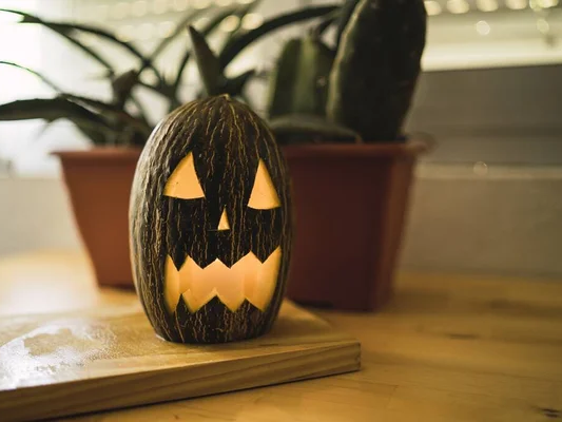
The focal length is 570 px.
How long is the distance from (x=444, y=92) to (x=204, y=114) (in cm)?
53

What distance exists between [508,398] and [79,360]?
1.01 ft

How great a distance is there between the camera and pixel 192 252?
44 centimetres

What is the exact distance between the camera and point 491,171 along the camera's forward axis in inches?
34.0

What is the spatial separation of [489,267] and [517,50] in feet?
1.06

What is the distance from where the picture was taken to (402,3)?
0.55 metres

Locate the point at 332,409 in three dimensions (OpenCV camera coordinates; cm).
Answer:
(3, 13, 39)

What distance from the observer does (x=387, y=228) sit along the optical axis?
24.5 inches

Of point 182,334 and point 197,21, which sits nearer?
point 182,334

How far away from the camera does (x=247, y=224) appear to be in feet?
1.46

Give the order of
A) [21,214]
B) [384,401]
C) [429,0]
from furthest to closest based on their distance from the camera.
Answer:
[21,214] → [429,0] → [384,401]

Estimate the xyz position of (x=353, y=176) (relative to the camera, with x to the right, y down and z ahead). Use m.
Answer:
(0.08, -0.04, 0.61)

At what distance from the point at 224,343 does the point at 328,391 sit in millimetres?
94

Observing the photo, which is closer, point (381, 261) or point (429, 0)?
point (381, 261)

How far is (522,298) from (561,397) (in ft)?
1.04

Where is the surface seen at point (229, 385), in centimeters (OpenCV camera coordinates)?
(-4, 13, 42)

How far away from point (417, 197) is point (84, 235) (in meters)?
0.48

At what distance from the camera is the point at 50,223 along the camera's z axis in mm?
1040

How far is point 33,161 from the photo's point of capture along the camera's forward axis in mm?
1102

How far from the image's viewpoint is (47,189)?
1.03 meters

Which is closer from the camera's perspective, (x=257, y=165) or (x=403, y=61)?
(x=257, y=165)

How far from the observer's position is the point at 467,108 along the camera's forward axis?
865 millimetres

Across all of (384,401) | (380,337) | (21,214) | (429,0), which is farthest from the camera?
(21,214)
